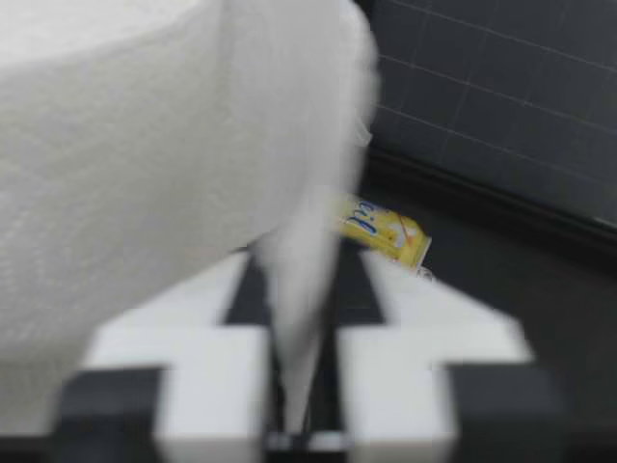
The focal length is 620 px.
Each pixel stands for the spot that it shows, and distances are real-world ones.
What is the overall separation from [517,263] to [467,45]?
19.5 cm

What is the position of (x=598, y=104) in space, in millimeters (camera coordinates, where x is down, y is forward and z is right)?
(-116, 523, 249)

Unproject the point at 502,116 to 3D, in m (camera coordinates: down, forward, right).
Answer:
(-0.114, 0.563, 0.181)

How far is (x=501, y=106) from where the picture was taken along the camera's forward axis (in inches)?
21.98

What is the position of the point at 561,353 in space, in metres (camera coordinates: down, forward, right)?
(0.084, 0.454, 0.189)

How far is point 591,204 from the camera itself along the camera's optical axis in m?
0.583

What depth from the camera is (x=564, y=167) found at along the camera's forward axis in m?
0.572

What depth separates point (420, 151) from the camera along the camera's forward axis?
24.27 inches

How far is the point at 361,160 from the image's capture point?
605mm

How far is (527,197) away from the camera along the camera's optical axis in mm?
599

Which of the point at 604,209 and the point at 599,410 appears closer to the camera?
the point at 599,410

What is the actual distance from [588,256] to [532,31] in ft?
0.667

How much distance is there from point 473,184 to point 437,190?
0.131 ft

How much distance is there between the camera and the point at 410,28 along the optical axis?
54.9 cm

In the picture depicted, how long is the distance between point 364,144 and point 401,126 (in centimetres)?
4.0

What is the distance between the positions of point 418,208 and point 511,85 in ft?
0.444

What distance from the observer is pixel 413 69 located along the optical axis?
57.1 cm

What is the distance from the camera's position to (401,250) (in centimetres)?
43.0

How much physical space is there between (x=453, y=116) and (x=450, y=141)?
0.087 feet

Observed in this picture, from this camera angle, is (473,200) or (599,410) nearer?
(599,410)
